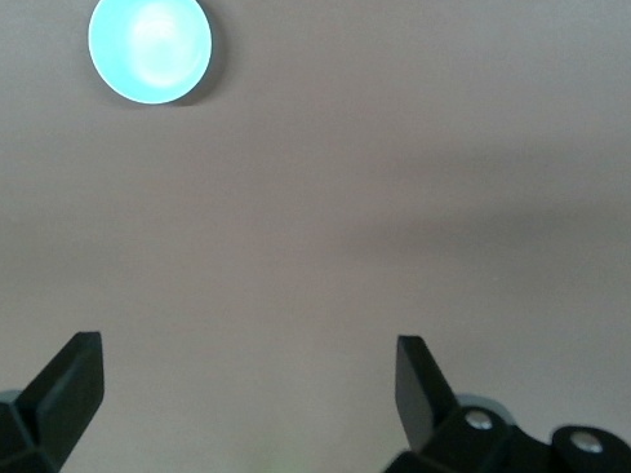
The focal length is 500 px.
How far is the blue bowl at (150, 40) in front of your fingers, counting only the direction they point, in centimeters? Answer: 38.0 centimeters along the approach axis.
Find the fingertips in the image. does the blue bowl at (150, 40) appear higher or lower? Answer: In the image, the blue bowl at (150, 40) appears higher than the fingertips.
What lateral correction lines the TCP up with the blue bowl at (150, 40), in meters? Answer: Probably 0.129 meters to the left.
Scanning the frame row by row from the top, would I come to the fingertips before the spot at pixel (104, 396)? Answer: Yes.
